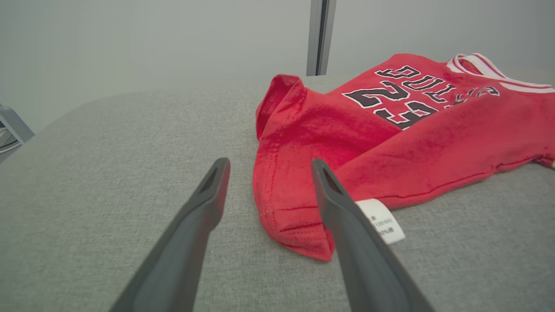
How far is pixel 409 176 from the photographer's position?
168 millimetres

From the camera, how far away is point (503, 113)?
213mm

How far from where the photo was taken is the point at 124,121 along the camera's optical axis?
0.283 metres

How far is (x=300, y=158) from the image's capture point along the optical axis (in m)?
0.174

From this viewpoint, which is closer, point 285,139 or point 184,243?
point 184,243

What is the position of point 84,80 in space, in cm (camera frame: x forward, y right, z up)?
(61.8, -58.4, 20.3)

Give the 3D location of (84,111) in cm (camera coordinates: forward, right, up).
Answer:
(33.5, -31.5, 5.9)

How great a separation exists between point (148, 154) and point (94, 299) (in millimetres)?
132

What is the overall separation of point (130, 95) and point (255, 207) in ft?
1.148

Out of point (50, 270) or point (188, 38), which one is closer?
point (50, 270)

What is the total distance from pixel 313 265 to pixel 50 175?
0.890ft

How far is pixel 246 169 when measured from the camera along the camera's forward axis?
0.194 metres

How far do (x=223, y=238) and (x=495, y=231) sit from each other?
19.1 centimetres

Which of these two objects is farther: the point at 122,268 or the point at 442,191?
the point at 442,191

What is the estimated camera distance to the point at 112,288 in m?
0.125

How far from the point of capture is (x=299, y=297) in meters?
0.120

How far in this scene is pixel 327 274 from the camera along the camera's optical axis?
0.128 metres

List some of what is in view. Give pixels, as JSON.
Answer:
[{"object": "garment", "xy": [304, 182]}]
